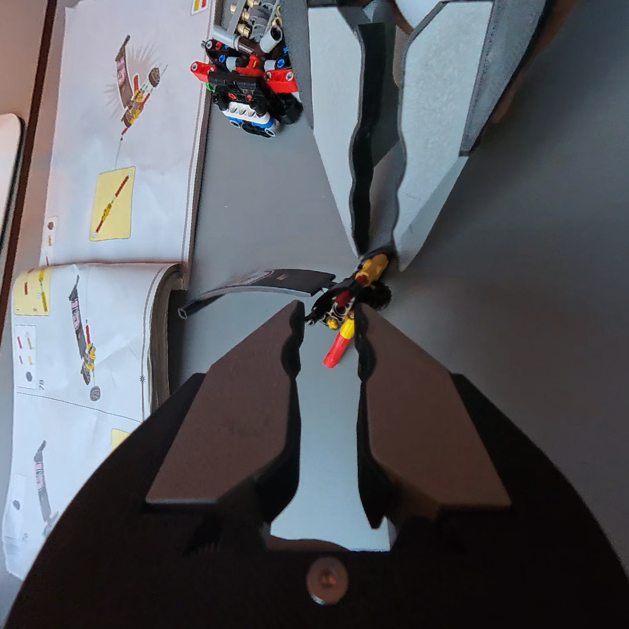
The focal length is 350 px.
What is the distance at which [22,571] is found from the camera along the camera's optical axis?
298mm

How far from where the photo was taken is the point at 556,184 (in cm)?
15.7

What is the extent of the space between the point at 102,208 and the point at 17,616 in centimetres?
32.1

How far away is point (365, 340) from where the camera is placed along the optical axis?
0.11m

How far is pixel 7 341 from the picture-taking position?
362mm

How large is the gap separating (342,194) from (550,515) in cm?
14.6

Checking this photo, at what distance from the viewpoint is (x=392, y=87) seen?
0.543ft

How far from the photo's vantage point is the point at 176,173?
0.27 metres

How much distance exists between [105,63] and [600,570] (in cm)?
44.9

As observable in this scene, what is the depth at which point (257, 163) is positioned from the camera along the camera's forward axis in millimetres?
243

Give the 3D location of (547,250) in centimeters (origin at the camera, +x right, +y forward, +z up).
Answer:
(10.6, 15.4, 2.8)

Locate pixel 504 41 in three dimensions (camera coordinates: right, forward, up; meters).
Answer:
(0.056, 0.105, 0.079)

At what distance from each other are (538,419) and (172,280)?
23.0cm

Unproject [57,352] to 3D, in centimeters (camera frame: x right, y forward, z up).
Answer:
(-21.3, 29.7, -3.3)

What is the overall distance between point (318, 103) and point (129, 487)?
6.02 inches

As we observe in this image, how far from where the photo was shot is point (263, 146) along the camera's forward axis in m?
0.24

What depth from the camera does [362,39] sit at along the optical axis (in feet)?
0.42

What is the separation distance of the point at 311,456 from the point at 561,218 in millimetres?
173
